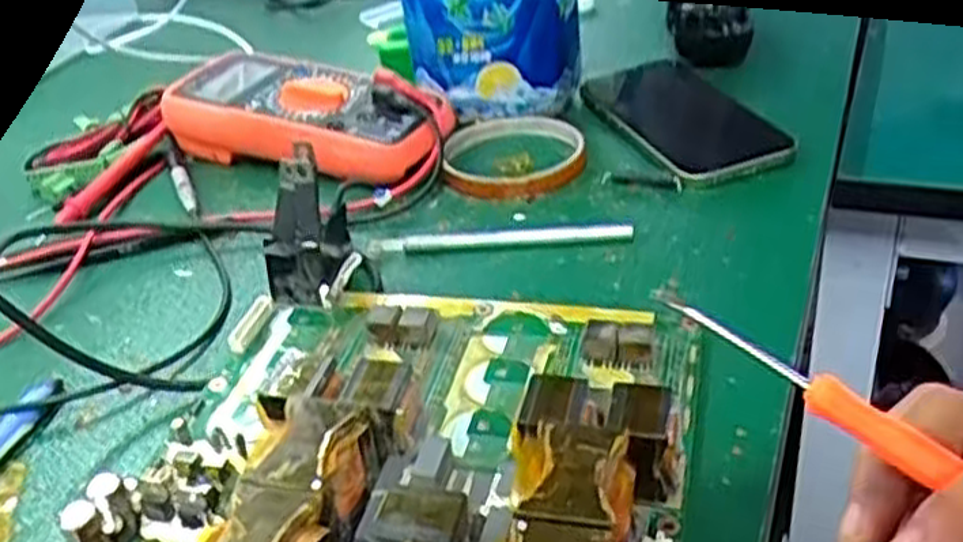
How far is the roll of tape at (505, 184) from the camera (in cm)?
54.4
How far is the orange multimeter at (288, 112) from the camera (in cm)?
57.2
